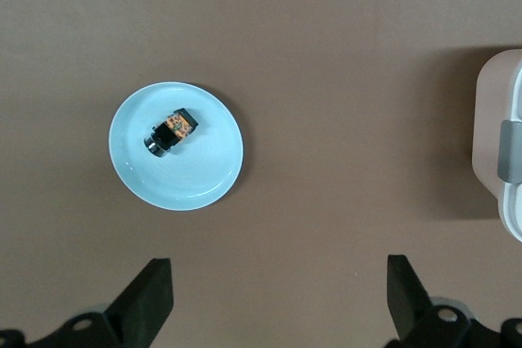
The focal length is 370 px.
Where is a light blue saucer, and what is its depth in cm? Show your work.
Location: (198, 171)
Edges: (109, 146), (242, 146)
Size in the image = 242 - 109 = 133 px
Actual size ≈ 18.6 cm
Distance from the camera = focal length * actual size / size in the image = 370 * 18.6 / 133 = 51.7 cm
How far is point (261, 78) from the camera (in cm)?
50.4
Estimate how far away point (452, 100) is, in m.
0.511
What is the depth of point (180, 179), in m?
0.534
